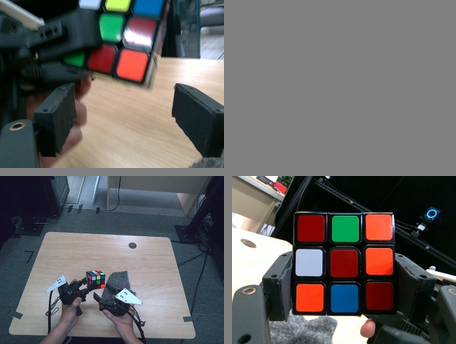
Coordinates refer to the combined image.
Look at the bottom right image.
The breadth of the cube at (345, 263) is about 60 millimetres.
